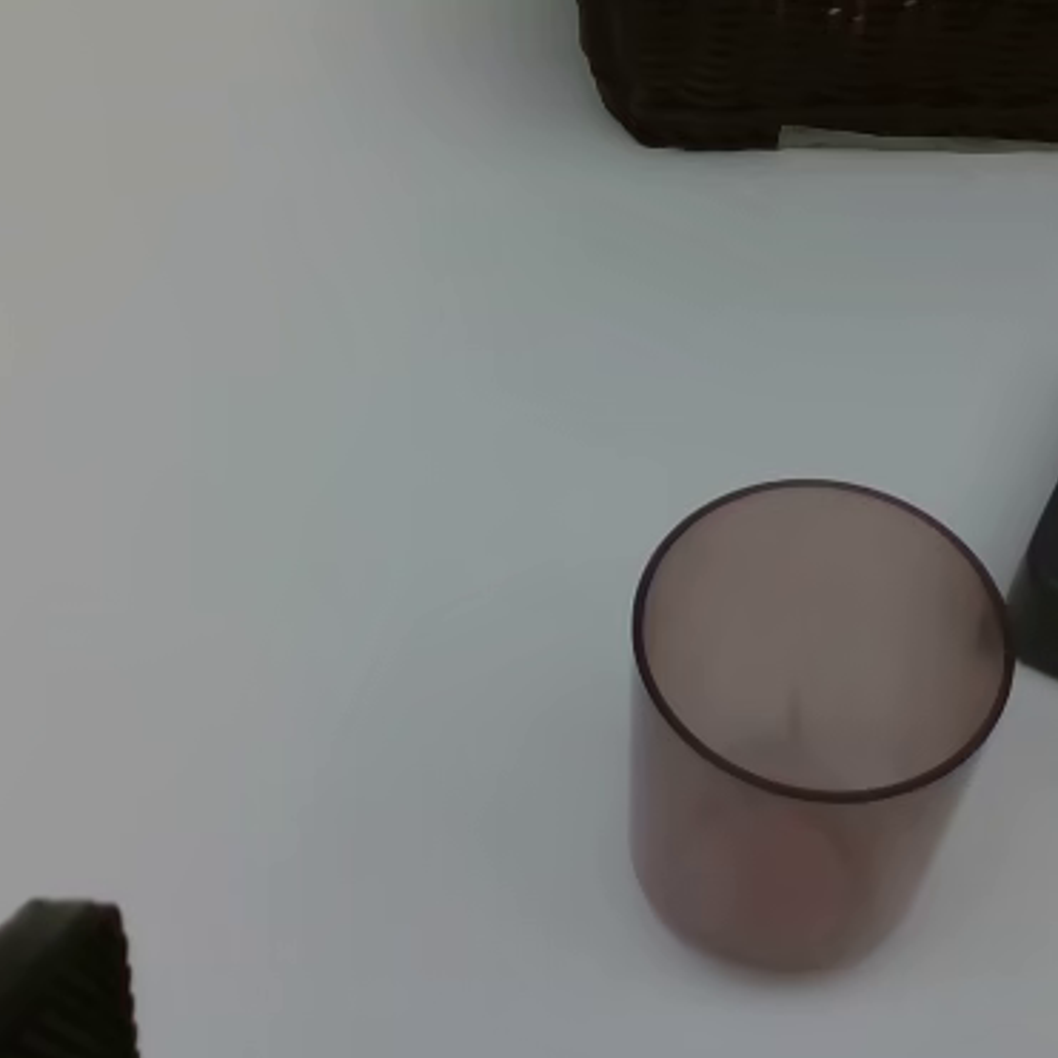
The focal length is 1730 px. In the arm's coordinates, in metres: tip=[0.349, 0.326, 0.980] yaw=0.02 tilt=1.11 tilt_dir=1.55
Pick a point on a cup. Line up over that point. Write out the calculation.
Cup: pixel (819, 722)
Where the gripper would land: below the image
Offset right in the image ≈ 0.056 m
Offset up in the image ≈ 0.146 m
Image right, in the arm's axes = (cos(yaw), sin(yaw)) = (cos(0.02), sin(0.02)) = (1.000, 0.020)
Image up, in the arm's axes = (-sin(yaw), cos(yaw)) = (-0.020, 1.000)
Move = offset right × image right + offset up × image up = 0.056 × (1.000, 0.020) + 0.146 × (-0.020, 1.000) = (0.053, 0.147) m
New position = tip + move = (0.349, 0.326) + (0.053, 0.147) = (0.402, 0.473) m
Length of the move = √(0.053² + 0.147²) = 0.156 m
Lined up before the move (within 0.02 m)? 0.156 ≥ 0.02, so no
